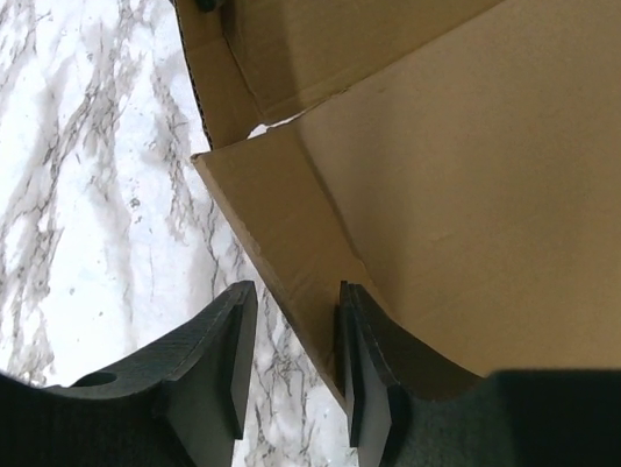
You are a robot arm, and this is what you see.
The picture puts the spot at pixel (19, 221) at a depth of 13.4 in.
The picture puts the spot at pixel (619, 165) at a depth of 7.2 in.
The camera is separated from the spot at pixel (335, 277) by 6.4 in.
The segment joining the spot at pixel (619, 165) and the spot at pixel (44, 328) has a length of 13.8 in.
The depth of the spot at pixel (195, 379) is 3.2 in.
